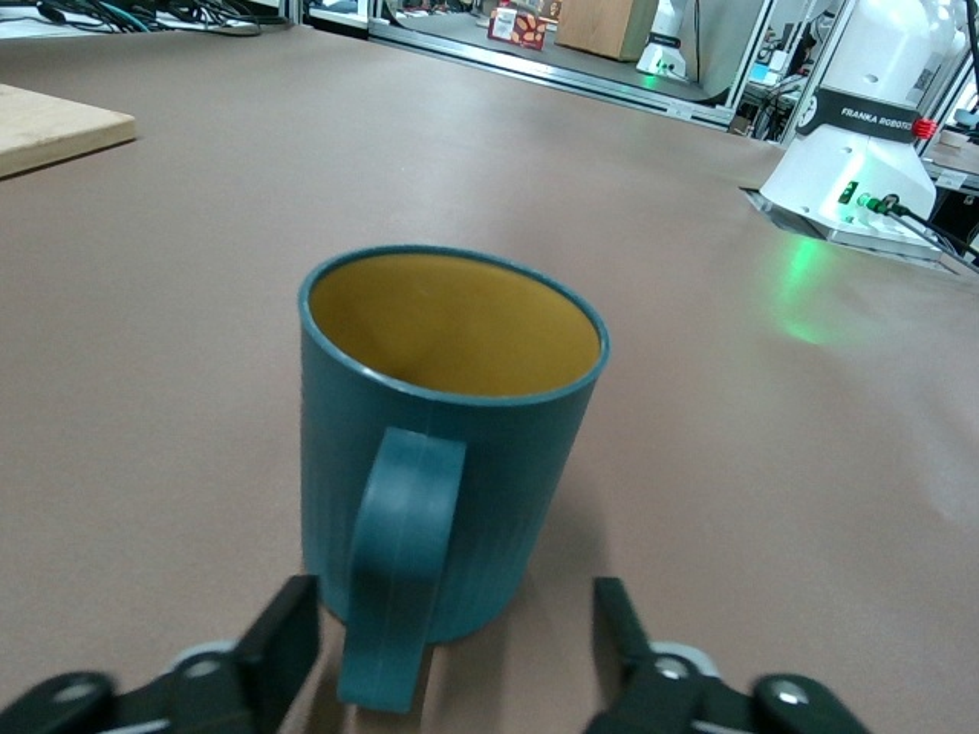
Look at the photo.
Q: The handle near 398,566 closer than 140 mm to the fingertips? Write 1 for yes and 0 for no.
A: 1
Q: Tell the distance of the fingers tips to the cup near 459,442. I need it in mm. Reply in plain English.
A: The cup near 459,442 is located 63 mm from the end effector's fingertips.
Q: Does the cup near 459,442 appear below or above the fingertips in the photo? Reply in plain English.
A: In the photo, the cup near 459,442 is above the fingertips.
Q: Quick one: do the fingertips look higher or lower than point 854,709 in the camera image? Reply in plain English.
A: In the camera image, the fingertips appear higher than point 854,709.
